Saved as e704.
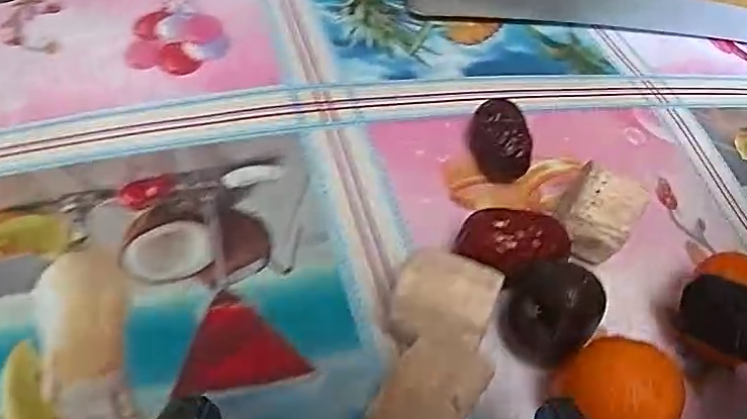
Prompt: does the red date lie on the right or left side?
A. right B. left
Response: A. right

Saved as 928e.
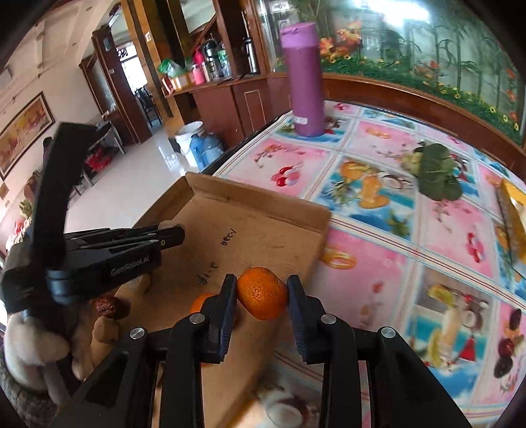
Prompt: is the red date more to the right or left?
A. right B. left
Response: B. left

